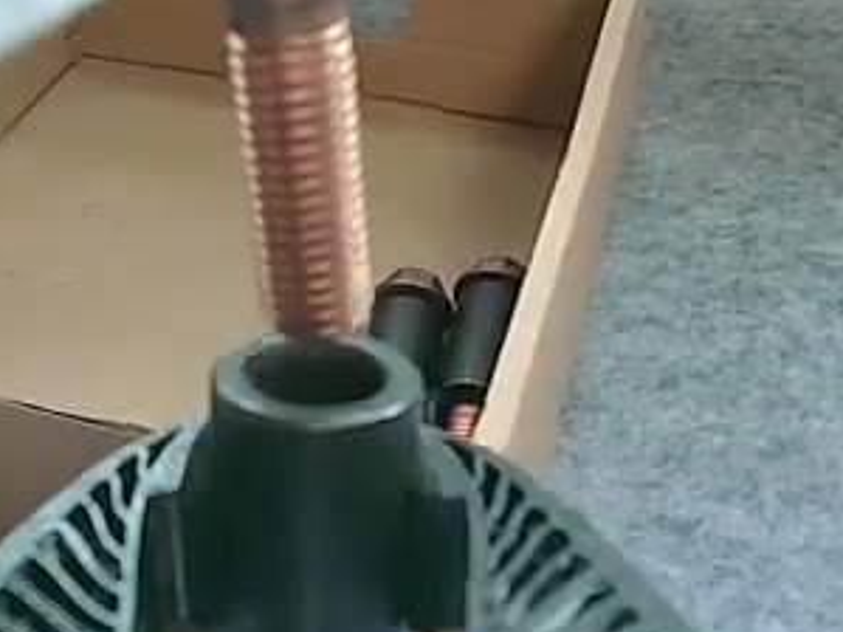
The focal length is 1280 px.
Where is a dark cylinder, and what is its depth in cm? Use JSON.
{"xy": [303, 472], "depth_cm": 10.6}
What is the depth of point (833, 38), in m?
0.409
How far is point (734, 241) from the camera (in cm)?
33.4
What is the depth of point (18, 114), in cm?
39.6
